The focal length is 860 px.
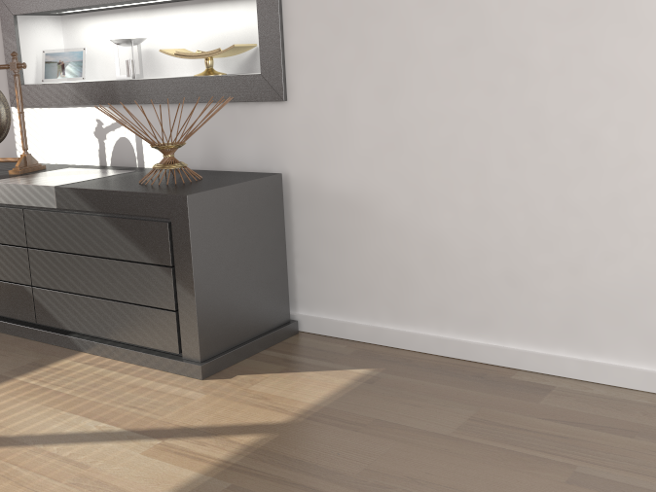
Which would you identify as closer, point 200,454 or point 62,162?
point 200,454

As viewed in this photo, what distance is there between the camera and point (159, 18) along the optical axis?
145 inches

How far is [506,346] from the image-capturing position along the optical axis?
281 cm

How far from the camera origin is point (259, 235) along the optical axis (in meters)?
3.02

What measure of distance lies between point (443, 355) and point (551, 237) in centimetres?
56

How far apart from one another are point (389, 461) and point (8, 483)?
96 cm

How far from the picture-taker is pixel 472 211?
9.11ft

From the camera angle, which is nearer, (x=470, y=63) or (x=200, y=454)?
(x=200, y=454)

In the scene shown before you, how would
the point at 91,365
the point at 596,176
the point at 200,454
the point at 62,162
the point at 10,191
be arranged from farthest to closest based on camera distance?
the point at 62,162, the point at 10,191, the point at 91,365, the point at 596,176, the point at 200,454

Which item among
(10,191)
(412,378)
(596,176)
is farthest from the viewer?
(10,191)

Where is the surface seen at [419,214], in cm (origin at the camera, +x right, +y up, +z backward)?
(30, 11, -289)

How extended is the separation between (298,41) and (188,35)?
793mm

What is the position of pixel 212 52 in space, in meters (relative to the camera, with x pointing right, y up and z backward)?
(-0.45, 0.75, -3.31)

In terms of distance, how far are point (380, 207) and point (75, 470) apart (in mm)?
1331

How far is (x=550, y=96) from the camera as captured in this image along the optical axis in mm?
2562

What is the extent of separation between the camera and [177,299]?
284 cm

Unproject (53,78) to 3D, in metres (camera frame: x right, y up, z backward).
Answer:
(-1.26, 0.77, -3.89)

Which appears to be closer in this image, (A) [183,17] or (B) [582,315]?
(B) [582,315]

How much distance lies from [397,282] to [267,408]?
0.70 metres

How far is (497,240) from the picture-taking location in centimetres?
275

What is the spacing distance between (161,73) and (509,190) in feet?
5.80

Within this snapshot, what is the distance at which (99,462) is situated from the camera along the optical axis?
7.37 ft

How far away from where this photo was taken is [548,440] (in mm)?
2278
